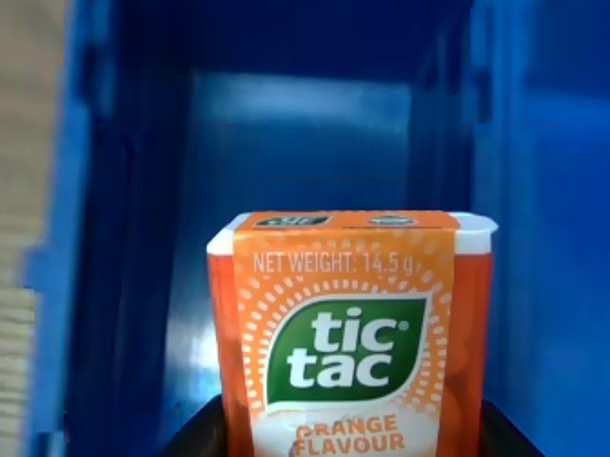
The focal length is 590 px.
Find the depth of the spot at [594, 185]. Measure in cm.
about 22.8 cm

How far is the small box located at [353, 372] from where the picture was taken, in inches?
about 2.9 in

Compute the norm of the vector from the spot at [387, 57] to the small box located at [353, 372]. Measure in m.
about 0.160 m

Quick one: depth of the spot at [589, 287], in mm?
about 222 mm

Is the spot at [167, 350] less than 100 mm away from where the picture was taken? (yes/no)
no

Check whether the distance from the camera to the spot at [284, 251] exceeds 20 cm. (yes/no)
no

